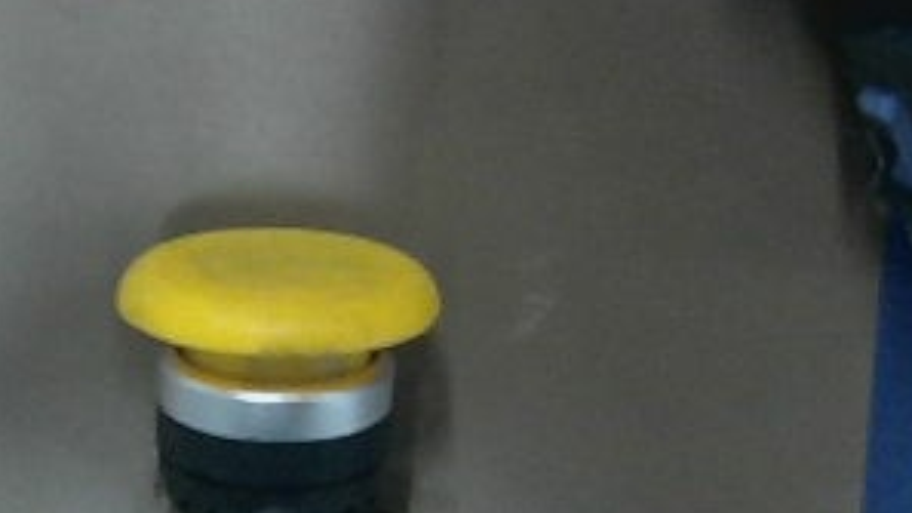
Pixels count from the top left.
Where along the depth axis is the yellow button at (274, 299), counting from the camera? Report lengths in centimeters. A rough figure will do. 16
